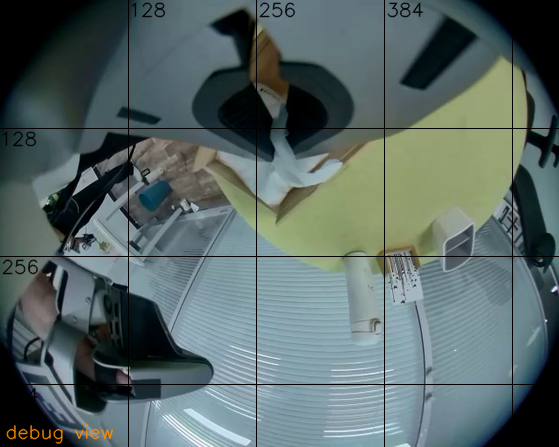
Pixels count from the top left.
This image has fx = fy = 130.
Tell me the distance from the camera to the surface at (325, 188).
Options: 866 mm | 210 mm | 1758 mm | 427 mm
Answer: 210 mm
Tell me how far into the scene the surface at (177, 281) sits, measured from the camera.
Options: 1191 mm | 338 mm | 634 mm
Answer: 634 mm
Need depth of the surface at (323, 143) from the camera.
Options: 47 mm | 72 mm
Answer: 72 mm
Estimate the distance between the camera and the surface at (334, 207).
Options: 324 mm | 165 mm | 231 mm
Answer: 231 mm
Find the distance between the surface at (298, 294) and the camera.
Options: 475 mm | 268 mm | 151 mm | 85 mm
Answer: 475 mm
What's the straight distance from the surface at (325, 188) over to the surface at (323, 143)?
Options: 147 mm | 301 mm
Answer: 147 mm
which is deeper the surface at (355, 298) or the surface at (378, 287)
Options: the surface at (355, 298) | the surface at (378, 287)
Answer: the surface at (378, 287)
